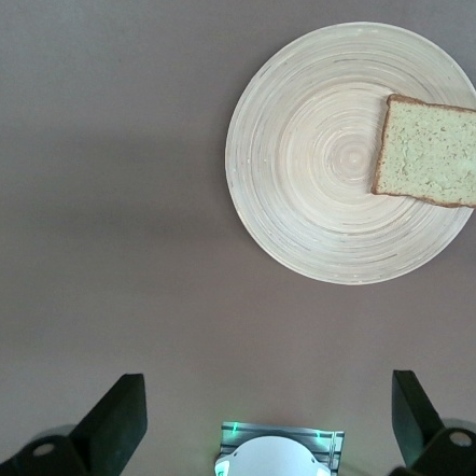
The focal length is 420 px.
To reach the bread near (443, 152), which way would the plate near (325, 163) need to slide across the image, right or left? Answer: right
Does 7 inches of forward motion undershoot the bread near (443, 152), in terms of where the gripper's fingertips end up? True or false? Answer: true
